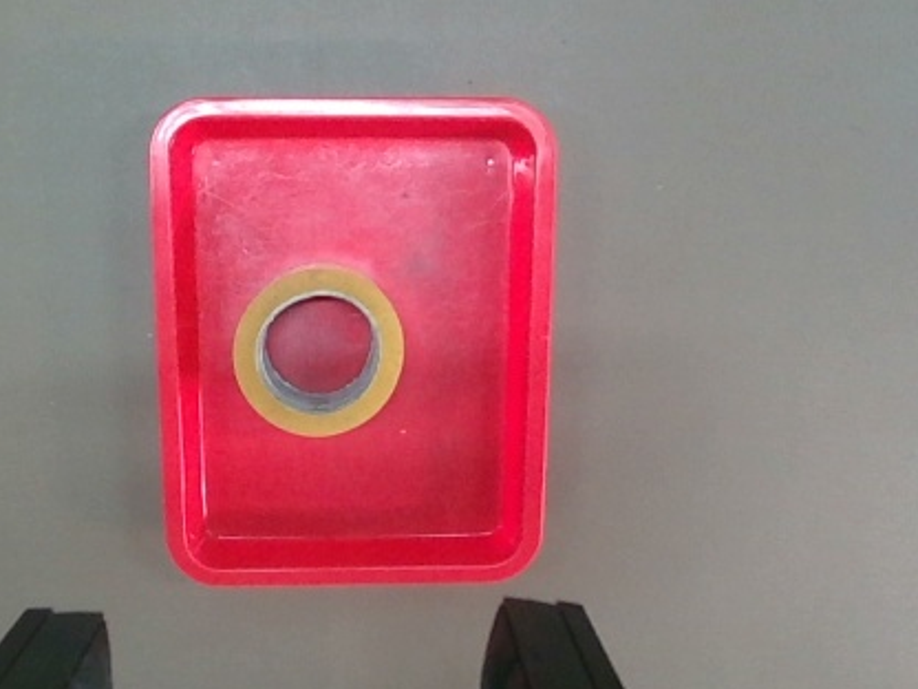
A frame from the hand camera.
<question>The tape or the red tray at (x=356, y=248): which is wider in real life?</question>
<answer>the red tray</answer>
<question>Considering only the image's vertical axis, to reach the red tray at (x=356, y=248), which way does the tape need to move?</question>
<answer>up</answer>
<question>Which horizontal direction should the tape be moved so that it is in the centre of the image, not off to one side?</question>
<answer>right</answer>
